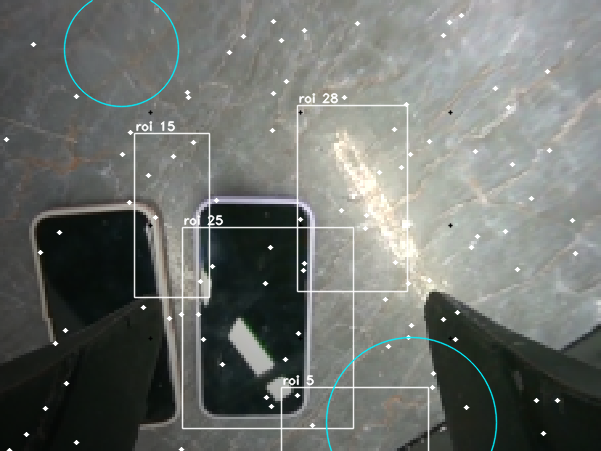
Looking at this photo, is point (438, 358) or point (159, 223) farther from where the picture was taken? It would be point (159, 223).
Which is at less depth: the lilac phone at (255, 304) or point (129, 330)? Point (129, 330) is closer to the camera.
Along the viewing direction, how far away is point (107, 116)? The depth is 27.7 cm.
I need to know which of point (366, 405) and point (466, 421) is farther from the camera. Point (366, 405) is the farther one.
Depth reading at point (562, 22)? Its depth is about 30.1 cm.
